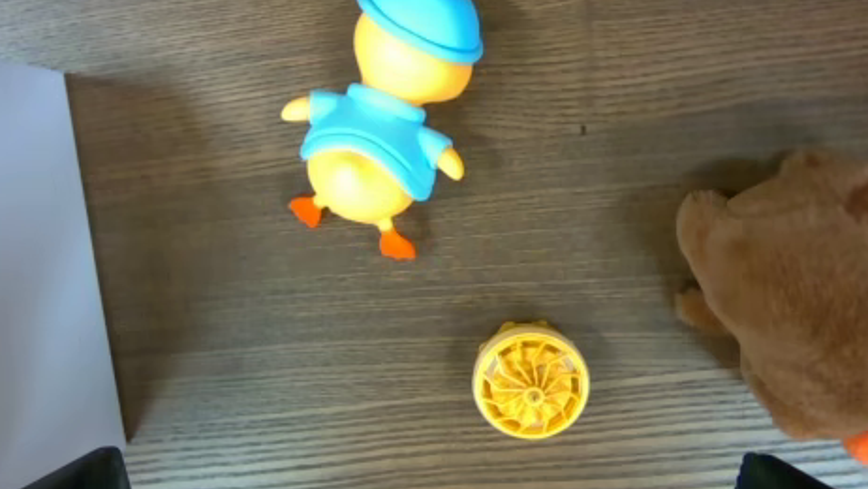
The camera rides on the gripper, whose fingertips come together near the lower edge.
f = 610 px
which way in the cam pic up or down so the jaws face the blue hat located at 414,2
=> Up, in the image.
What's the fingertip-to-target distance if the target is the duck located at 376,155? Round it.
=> I estimate 16 centimetres.
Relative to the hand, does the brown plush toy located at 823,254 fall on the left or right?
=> Right.
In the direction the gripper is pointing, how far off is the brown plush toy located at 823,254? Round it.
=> Something like 11 centimetres.
